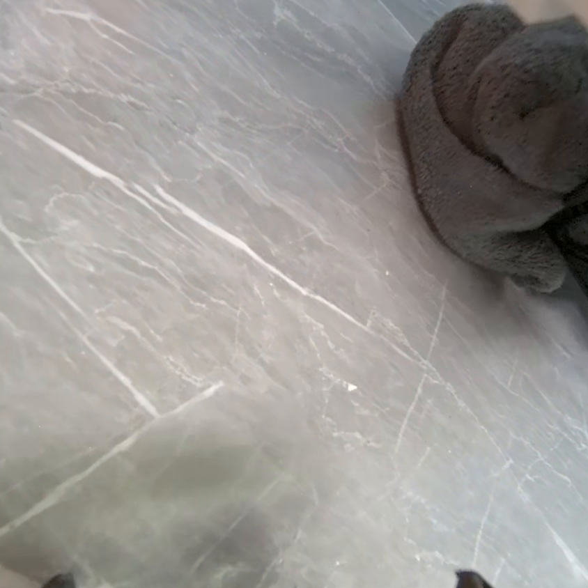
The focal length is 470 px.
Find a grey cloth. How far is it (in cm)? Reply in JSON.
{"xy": [523, 106], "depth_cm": 16.7}
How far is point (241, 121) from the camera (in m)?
0.168
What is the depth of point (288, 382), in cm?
14.7
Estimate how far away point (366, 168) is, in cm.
18.9
